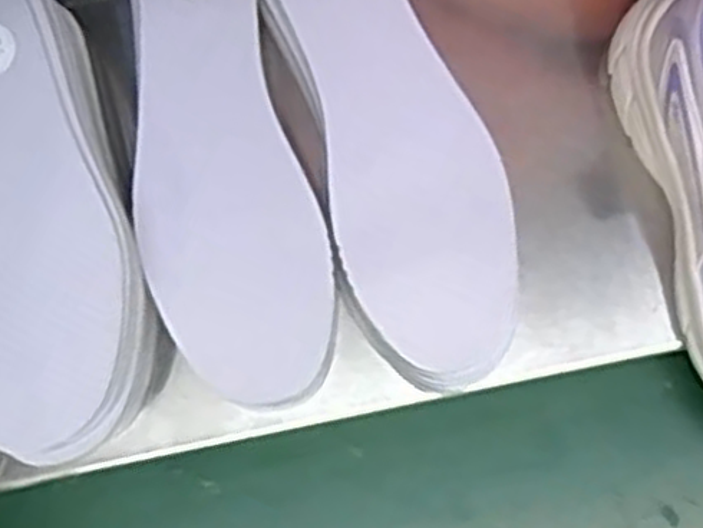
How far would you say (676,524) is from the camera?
485 millimetres

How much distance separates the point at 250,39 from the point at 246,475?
21.2 centimetres

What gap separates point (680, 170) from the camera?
0.45 meters

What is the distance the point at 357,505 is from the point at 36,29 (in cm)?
26.9

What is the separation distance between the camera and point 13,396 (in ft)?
1.29

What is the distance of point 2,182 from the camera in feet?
1.38

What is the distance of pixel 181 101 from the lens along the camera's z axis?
458 millimetres

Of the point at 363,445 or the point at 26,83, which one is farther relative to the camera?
the point at 363,445

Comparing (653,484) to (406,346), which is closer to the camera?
(406,346)

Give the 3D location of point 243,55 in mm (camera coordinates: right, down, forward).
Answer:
(-51, -100, 462)

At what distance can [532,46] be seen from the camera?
516mm

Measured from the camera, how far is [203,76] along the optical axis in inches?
18.13

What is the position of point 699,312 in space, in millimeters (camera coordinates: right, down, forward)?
(162, 22, 455)

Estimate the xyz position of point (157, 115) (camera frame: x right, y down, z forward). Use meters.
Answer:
(-0.090, -0.069, 0.456)

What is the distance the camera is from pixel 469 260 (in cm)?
43.8

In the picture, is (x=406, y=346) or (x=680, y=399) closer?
(x=406, y=346)

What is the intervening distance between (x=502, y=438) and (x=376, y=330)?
9.9 cm

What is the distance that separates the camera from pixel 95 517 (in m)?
0.49

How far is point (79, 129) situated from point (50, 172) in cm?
2.2

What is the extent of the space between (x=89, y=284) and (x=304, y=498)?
6.16 inches

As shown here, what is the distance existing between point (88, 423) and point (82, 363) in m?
0.02
